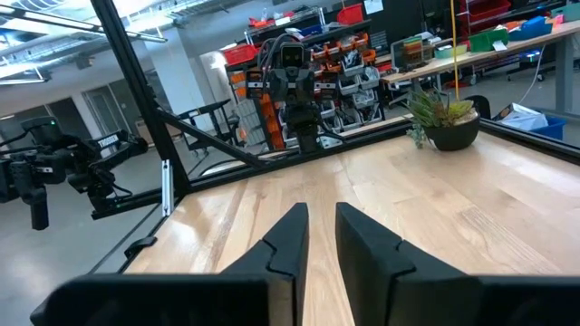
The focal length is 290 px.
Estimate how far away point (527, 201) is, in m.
0.367
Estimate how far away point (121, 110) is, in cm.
480.0
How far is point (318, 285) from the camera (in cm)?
33.8
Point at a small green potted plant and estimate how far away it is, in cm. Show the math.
Location: (446, 121)
Edges: (441, 149), (444, 101)
Size in the image = sqrt((444 - 441)**2 + (149 - 101)**2) = 48 px
Real size ~ 9.2 cm
Depth = focal length * real size / size in the image = 290 * 9.2 / 48 = 55.6 cm
